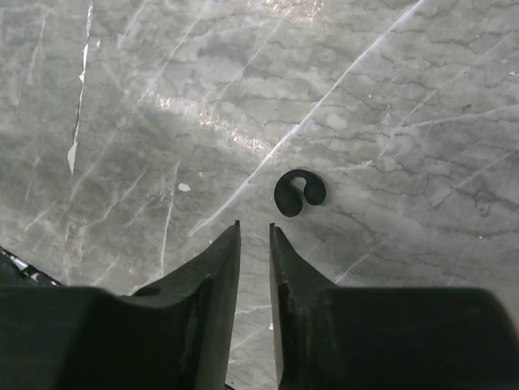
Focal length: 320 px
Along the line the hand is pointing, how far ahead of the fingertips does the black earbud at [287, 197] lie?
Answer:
For the fingertips to be even with the black earbud at [287, 197], the arm must advance 2.5 cm.
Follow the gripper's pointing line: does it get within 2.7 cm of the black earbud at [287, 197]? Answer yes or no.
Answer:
yes
